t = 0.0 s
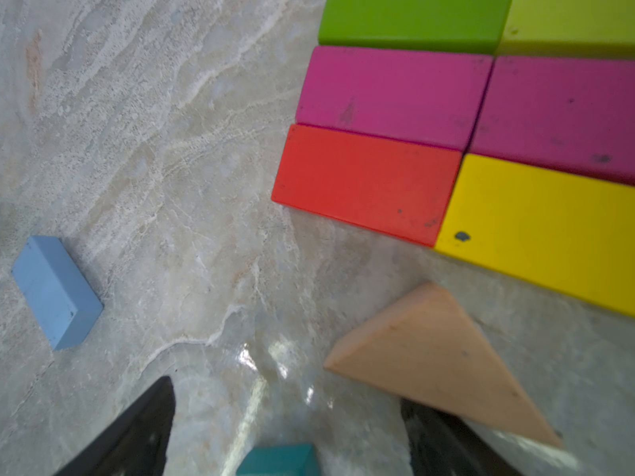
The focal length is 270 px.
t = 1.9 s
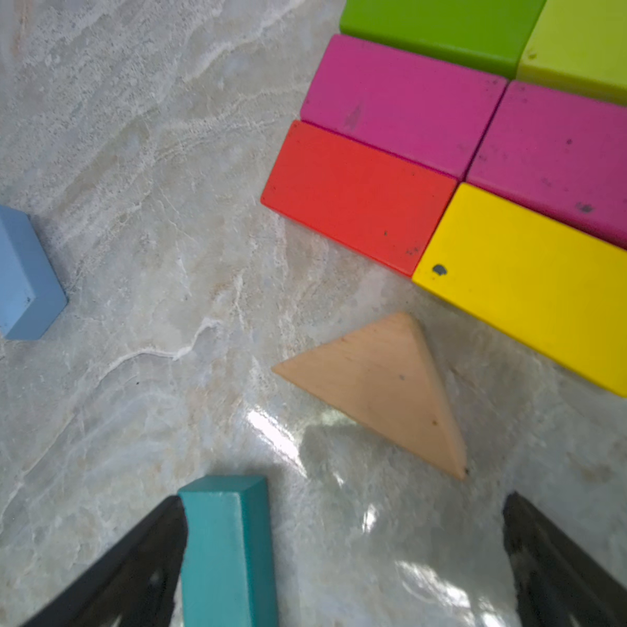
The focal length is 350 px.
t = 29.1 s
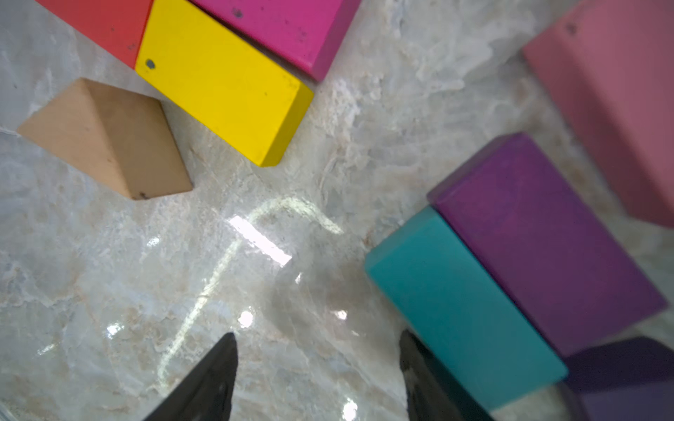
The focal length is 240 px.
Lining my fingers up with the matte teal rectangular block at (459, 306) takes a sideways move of 4.3 cm right.
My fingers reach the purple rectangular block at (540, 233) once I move 6.1 cm right, 5.2 cm up and 0.5 cm back.
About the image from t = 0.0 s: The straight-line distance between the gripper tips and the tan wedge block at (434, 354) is 5.0 cm.
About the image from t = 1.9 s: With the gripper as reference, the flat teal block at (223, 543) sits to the left.
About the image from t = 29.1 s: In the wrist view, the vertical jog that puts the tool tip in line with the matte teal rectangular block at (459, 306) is 3.0 cm up.
